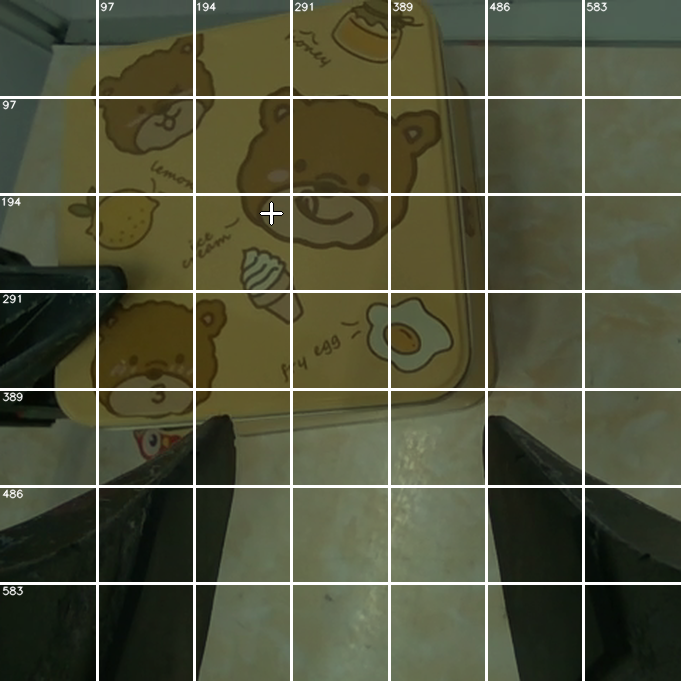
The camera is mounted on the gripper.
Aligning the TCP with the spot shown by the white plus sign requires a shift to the left.
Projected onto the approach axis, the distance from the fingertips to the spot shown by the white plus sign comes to 12.5 centimetres.
